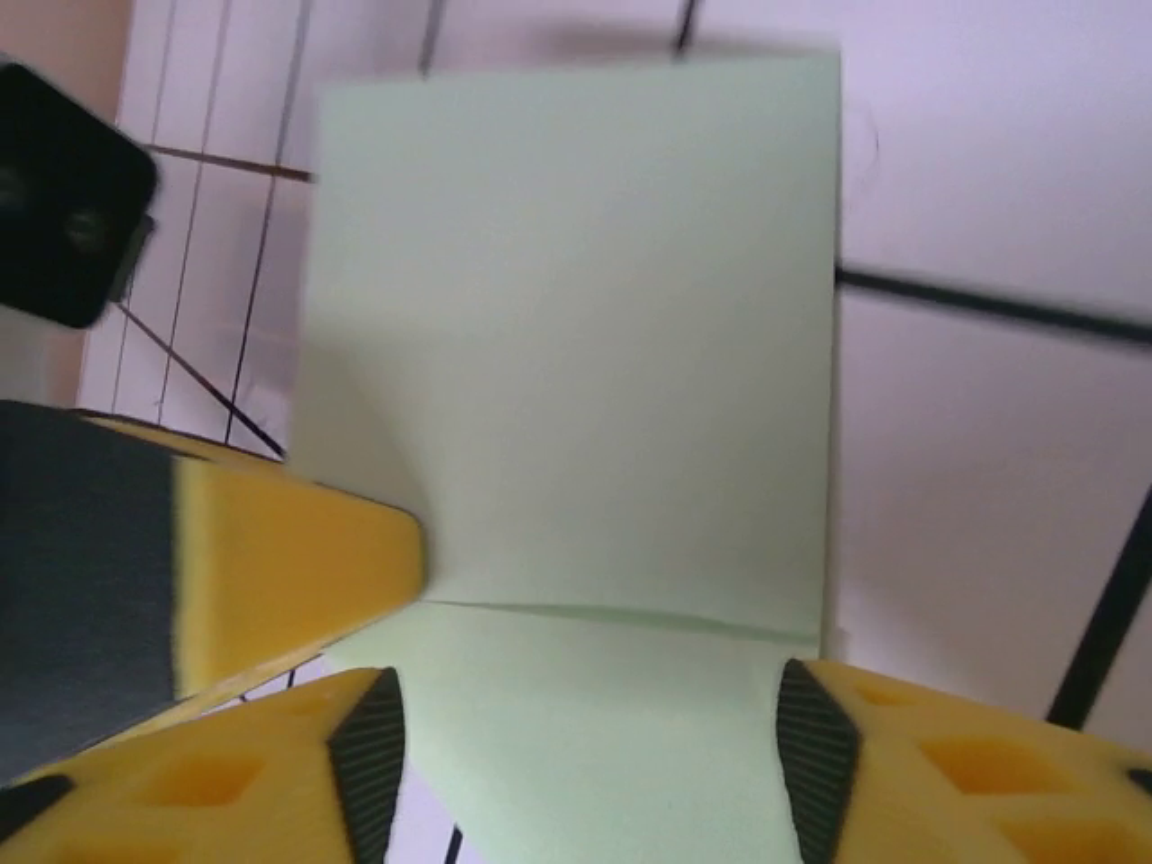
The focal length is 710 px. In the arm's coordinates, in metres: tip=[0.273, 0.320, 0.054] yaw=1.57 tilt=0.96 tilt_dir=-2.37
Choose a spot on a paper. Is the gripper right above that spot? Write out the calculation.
Paper: pixel (569, 297)
Spot straight below the gripper: (718, 674)
Gap right in the picture ≈ -0.018 m
Gap up in the picture ≈ 0.065 m
Picture right, in the arm's axes = (cos(yaw), sin(yaw)) = (cos(1.57), sin(1.57)) = (0.001, 1.000)
Picture up, in the arm's axes = (-sin(yaw), cos(yaw)) = (-1.000, 0.001)
Move = gap right * picture right + gap up * picture up = -0.018 * (0.001, 1.000) + 0.065 * (-1.000, 0.001) = (-0.065, -0.018) m
New position = tip + move = (0.273, 0.320) + (-0.065, -0.018) = (0.208, 0.302) m
Length of the move = sqrt((-0.065)^2 + (-0.018)^2) = 0.067 m
Lined up (within 0.02 m)? 0.067 >= 0.02, so no
